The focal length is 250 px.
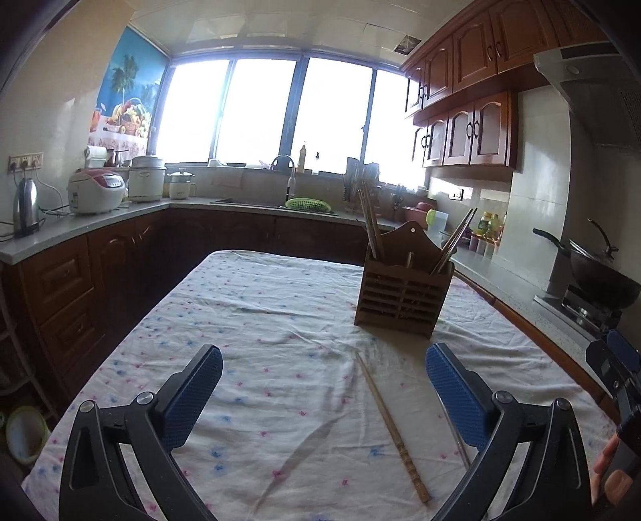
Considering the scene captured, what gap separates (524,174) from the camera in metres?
0.834

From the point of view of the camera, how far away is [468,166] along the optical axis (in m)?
1.272

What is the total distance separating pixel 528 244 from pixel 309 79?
224.7 cm

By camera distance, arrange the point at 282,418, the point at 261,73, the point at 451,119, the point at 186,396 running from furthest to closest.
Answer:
the point at 261,73 > the point at 451,119 > the point at 282,418 > the point at 186,396

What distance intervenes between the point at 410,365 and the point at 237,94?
256.2 centimetres

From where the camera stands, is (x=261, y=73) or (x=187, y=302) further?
(x=261, y=73)

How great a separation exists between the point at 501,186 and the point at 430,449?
5.753 ft

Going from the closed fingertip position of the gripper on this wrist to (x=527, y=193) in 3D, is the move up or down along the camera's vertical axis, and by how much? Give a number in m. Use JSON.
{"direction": "up", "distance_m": 0.415}

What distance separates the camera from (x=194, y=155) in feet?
6.607

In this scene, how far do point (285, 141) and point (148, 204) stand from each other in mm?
1323

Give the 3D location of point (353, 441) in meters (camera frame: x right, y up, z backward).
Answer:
(0.032, -0.179, -0.222)

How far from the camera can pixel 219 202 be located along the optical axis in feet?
4.982

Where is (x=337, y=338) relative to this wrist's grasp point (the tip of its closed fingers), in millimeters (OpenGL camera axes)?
(24, -73, -282)

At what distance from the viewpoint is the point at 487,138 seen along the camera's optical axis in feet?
3.374

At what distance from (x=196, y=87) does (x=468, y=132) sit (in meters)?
2.492

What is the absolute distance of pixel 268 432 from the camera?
219mm

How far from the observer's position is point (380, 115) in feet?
6.638

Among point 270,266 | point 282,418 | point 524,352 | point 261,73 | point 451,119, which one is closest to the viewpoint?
point 282,418

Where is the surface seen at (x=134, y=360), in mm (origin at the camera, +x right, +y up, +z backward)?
(-263, -120, -255)

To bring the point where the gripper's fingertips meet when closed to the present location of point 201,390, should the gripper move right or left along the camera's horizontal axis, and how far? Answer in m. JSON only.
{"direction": "left", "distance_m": 0.046}

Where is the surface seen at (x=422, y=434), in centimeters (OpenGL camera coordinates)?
(11.7, -18.9, -23.1)

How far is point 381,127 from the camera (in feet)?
6.778

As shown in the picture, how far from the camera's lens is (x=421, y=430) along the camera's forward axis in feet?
0.779

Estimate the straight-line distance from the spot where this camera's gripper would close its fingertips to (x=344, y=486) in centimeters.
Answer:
16.7

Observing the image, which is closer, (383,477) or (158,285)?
(383,477)

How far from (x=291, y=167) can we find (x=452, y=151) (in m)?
1.325
